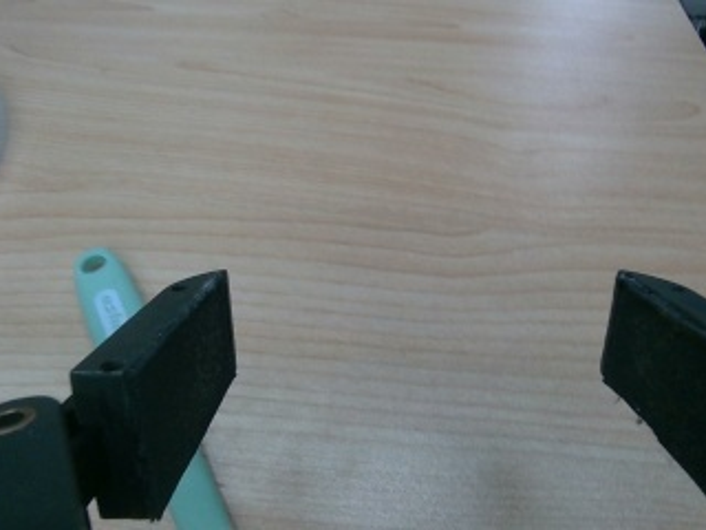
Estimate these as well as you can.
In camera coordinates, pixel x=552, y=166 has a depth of 199 millimeters.
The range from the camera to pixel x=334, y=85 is 234 millimeters.
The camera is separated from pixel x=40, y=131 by 216 millimeters.
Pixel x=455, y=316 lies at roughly 157 millimeters from the camera.
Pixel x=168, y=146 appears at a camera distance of 209 millimeters.
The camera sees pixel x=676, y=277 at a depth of 165 millimeters.
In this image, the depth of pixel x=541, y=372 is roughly 144 millimeters.
